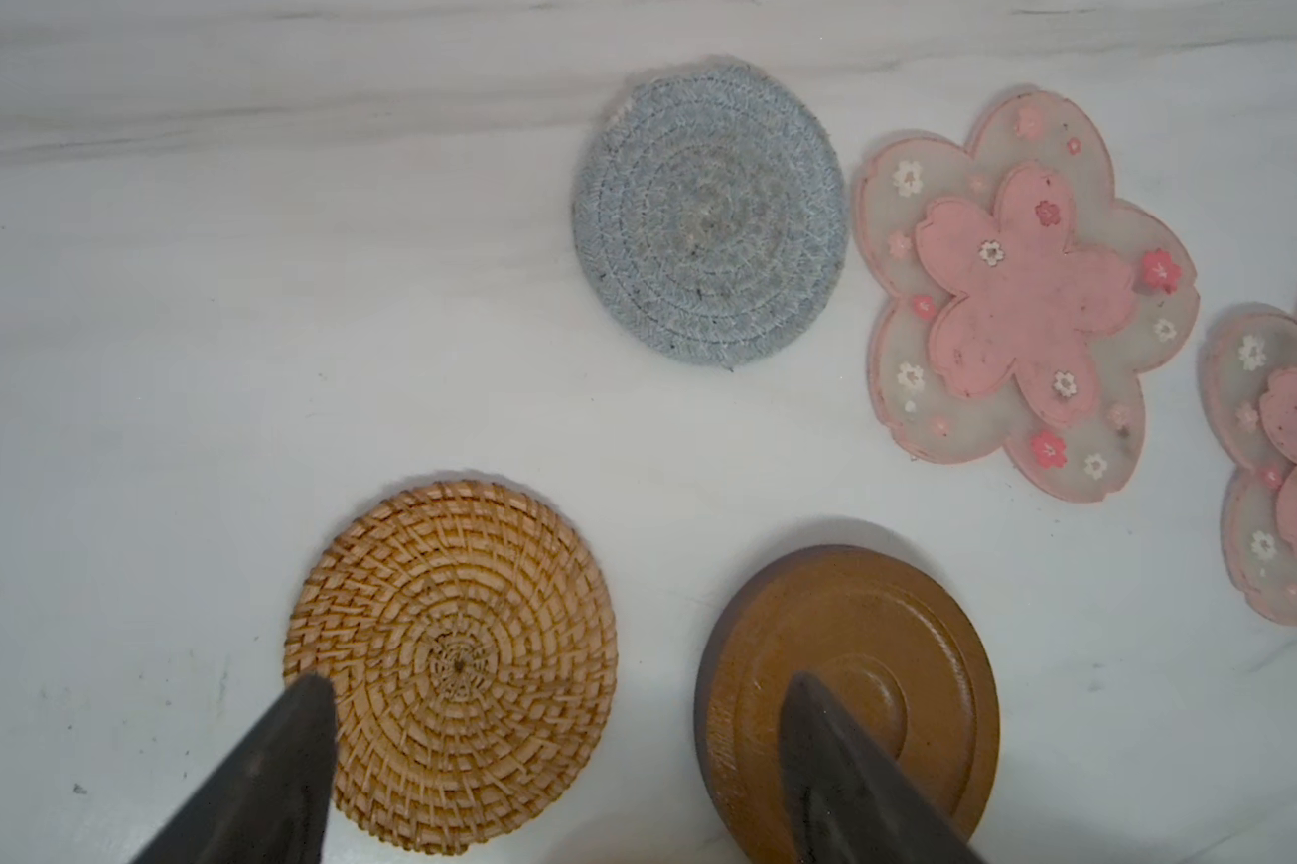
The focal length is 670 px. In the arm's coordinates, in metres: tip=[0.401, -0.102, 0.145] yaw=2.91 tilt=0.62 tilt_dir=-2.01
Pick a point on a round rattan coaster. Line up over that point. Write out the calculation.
Round rattan coaster: pixel (452, 619)
Spot straight below the gripper: (493, 560)
Gap right in the picture ≈ -0.012 m
Gap up in the picture ≈ -0.017 m
Picture right, in the arm's axes = (cos(yaw), sin(yaw)) = (cos(2.91), sin(2.91)) = (-0.973, 0.230)
Picture up, in the arm's axes = (-sin(yaw), cos(yaw)) = (-0.230, -0.973)
Move = gap right × picture right + gap up × picture up = -0.012 × (-0.973, 0.230) + (-0.017) × (-0.230, -0.973) = (0.016, 0.014) m
Goal = tip + move = (0.401, -0.102) + (0.016, 0.014) = (0.417, -0.088) m
Distance to move = √(0.016² + 0.014²) = 0.021 m
Lined up before the move (within 0.02 m)? 0.021 ≥ 0.02, so no
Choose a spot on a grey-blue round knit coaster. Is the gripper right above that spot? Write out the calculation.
Grey-blue round knit coaster: pixel (710, 193)
Spot straight below the gripper: (493, 560)
Gap right in the picture ≈ 0.079 m
Gap up in the picture ≈ 0.121 m
Picture right, in the arm's axes = (cos(yaw), sin(yaw)) = (cos(2.91), sin(2.91)) = (-0.973, 0.230)
Picture up, in the arm's axes = (-sin(yaw), cos(yaw)) = (-0.230, -0.973)
Move = gap right × picture right + gap up × picture up = 0.079 × (-0.973, 0.230) + 0.121 × (-0.230, -0.973) = (-0.105, -0.100) m
Goal = tip + move = (0.401, -0.102) + (-0.105, -0.100) = (0.296, -0.202) m
Distance to move = √((-0.105)² + (-0.100)²) = 0.145 m
Lined up (within 0.02 m)? 0.145 ≥ 0.02, so no
